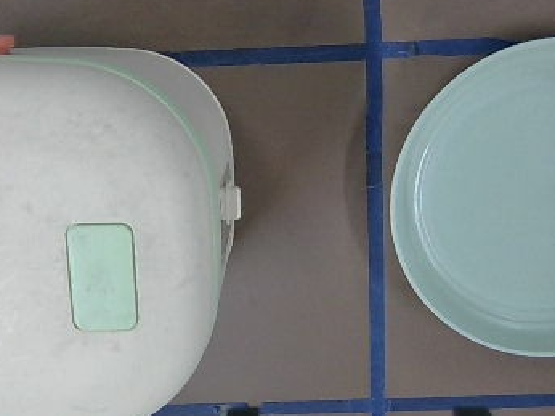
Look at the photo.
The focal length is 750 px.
Question: Find the distance between the spot at pixel (318, 183) and the camera. In millimeters, please.
Answer: 477

Question: What's the depth to the spot at pixel (56, 275)? In millimeters, please.
Answer: 299

Question: Find out if the spot at pixel (138, 148) is farther than 480 mm from the camera
Reply YES or NO.
Answer: NO

Question: I'm wondering how far the spot at pixel (56, 275) is from the spot at pixel (355, 5). In millimeters, please.
Answer: 249

Question: Range to the spot at pixel (262, 387)? In millimeters, please.
Answer: 516

Question: Which is the more faraway one, the spot at pixel (355, 5) or the spot at pixel (100, 360)?
Answer: spot at pixel (355, 5)

